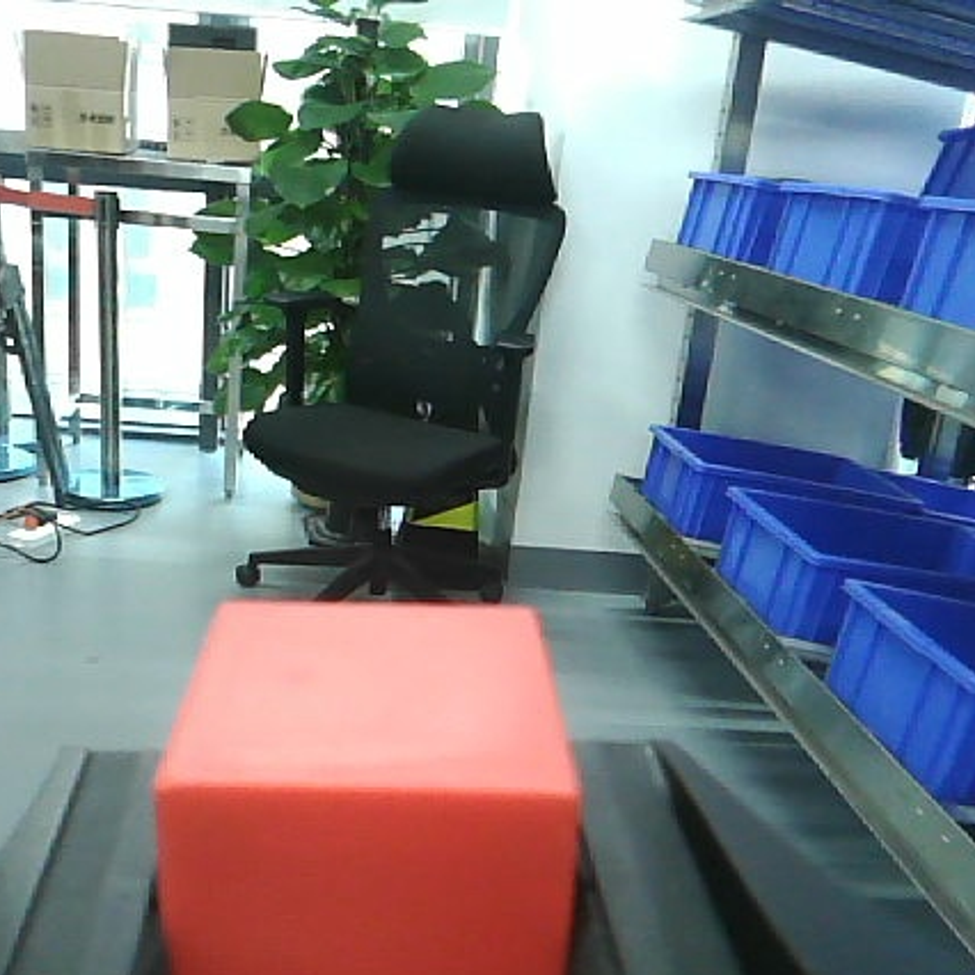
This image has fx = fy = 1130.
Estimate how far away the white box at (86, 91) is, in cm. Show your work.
Real size ≈ 28.3 cm
Opposite edges: (26, 91), (131, 91)
Size in pixels = 131 - 26 = 105 px
Depth = focal length · real size / size in pixels = 1130 · 28.3 / 105 = 304.6 cm
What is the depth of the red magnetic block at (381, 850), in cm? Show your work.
Real size ≈ 3.1 cm
Opposite edges: (161, 850), (575, 850)
Size in pixels = 575 - 161 = 414 px
Depth = focal length · real size / size in pixels = 1130 · 3.1 / 414 = 8.5 cm
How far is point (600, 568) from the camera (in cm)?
291.0
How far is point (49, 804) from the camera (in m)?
0.104
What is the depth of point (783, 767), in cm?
215.4
